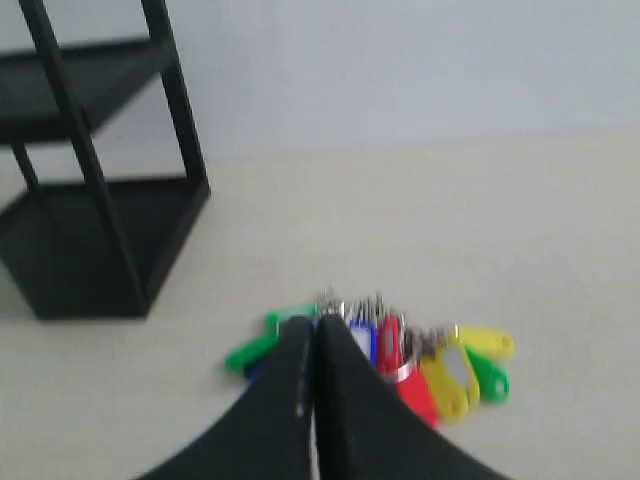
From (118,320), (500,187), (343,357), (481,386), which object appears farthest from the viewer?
(500,187)

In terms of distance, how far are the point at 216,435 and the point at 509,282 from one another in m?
0.411

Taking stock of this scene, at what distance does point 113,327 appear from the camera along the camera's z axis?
44.3 centimetres

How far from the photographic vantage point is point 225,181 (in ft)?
2.251

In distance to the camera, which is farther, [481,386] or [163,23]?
[163,23]

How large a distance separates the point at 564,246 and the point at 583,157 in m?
0.213

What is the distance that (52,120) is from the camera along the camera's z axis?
34.3cm

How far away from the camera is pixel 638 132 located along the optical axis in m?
0.655

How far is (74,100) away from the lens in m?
0.344

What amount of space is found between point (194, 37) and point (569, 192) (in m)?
0.482

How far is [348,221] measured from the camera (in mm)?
558

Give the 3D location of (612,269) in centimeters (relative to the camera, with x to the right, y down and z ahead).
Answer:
(25.8, 4.3, 43.7)

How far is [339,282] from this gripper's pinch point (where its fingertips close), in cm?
34.5

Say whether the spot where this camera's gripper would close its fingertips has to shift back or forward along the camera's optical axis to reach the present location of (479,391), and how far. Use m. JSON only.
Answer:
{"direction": "forward", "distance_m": 0.214}

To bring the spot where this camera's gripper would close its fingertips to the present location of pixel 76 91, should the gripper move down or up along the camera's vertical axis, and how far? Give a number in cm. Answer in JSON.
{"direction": "up", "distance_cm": 13.1}

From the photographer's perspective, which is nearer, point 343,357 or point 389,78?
point 343,357

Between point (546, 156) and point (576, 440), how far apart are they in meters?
0.426

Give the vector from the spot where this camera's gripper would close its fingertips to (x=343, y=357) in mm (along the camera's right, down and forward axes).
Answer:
(5, -6, -26)

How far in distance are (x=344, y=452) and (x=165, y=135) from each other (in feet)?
2.175

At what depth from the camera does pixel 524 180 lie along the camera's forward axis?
59.5 centimetres

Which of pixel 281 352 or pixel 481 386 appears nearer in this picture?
pixel 281 352

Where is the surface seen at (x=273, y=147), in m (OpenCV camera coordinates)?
(-0.062, -0.101, 0.683)

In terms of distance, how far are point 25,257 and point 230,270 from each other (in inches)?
8.36

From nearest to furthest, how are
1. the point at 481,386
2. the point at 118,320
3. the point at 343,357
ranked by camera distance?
the point at 343,357
the point at 481,386
the point at 118,320

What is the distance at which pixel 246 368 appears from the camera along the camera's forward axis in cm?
38.0

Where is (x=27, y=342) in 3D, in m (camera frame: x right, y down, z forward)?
(-0.257, 0.107, 0.439)

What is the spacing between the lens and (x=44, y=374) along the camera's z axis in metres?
0.402
